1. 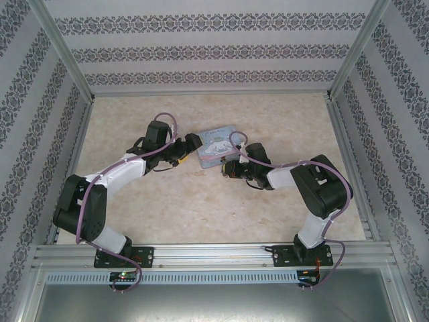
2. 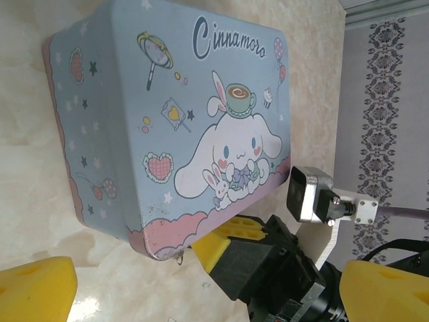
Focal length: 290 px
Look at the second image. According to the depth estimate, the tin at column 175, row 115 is 15 centimetres from the camera.
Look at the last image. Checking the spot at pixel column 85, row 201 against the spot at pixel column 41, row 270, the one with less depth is the spot at pixel column 41, row 270.
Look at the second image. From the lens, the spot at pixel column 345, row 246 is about 69 centimetres away.
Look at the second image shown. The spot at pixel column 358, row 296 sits 8 centimetres from the camera.
